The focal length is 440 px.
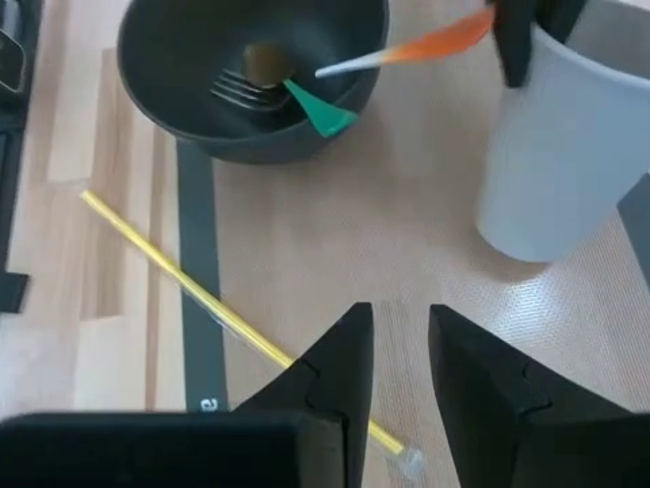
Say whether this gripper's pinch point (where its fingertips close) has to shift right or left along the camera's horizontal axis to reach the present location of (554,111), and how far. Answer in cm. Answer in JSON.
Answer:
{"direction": "right", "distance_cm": 6.7}

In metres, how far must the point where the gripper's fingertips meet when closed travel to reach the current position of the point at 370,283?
0.152

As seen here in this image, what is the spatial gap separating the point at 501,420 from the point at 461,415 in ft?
0.062

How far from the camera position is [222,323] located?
26.4 centimetres

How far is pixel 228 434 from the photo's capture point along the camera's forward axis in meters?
0.035

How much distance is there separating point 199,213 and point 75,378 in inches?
4.73

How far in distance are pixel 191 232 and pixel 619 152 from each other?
23.7 centimetres

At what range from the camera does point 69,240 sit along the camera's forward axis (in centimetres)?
29.7

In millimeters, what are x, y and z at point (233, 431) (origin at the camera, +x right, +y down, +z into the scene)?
(-7, 15, 35)

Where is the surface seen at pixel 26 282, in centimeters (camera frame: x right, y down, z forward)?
(-18.8, 2.4, 29.0)

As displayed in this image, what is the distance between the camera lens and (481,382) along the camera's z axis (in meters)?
0.069

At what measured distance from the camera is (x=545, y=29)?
0.164m

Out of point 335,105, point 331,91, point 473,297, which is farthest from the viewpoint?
point 331,91

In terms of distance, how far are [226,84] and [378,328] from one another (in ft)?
0.627

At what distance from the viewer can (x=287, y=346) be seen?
0.834 ft

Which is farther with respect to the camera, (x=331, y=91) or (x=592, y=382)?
(x=331, y=91)

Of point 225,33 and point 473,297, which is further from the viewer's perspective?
point 225,33

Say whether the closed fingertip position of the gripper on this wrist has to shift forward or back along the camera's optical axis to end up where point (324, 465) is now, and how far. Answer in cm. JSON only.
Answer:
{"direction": "back", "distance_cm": 6.4}

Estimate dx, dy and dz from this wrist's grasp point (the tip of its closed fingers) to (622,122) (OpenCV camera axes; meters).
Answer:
(0.085, -0.062, 0.038)

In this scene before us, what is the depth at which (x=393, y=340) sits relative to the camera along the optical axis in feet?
0.809

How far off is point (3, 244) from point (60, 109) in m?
0.106

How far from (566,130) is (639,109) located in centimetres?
2.5

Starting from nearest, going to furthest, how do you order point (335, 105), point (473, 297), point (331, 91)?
point (335, 105), point (473, 297), point (331, 91)

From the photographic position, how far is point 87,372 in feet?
0.873

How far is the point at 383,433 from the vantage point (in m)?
0.230

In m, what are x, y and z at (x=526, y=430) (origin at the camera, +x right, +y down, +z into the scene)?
(0.026, 0.024, 0.055)

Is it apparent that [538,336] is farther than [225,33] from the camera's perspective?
No
